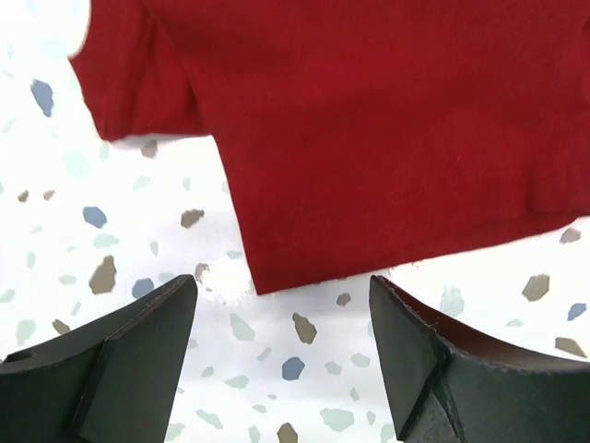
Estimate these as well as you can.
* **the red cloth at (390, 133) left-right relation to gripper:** right
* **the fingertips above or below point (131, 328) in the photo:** above
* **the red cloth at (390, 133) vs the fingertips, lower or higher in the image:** higher
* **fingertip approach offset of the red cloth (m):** 0.08
